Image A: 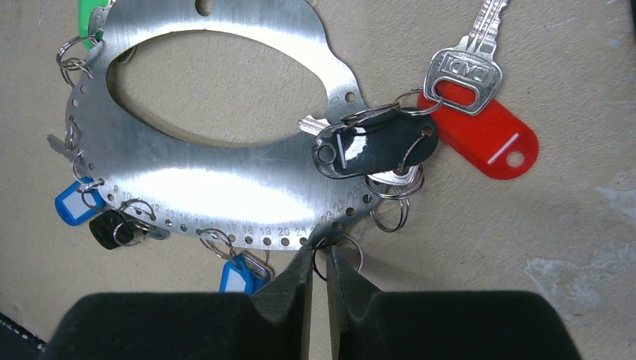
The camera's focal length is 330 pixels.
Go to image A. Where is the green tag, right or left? left
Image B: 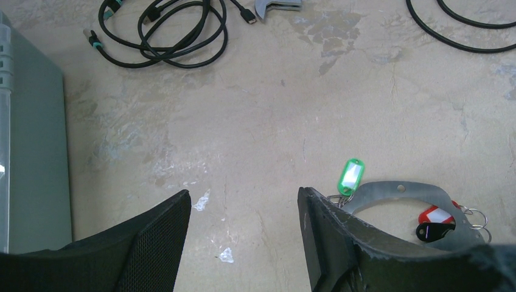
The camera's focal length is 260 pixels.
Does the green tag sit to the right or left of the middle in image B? right
